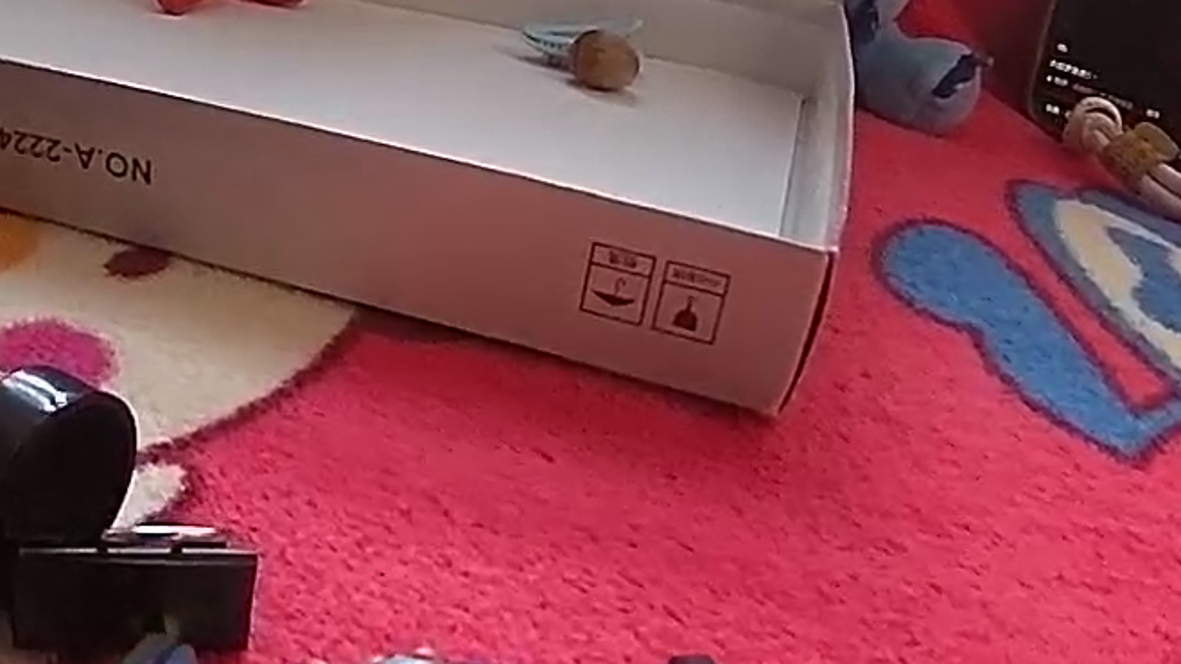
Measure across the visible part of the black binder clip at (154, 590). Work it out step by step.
Real size ≈ 3.3 cm
Edges: (15, 597), (255, 585)
Apparent size = √((255 − 15)² + (597 − 585)²) = 240 px
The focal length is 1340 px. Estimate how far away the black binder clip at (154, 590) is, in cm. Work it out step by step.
Depth = focal length × real size / apparent size = 1340 × 3.3 / 240 = 18.4 cm
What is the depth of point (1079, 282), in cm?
32.3
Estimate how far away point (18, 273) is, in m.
0.259
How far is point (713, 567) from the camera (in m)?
0.210
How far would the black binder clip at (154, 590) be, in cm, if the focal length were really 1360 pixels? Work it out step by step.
Depth = focal length × real size / apparent size = 1360 × 3.3 / 240 = 18.7 cm
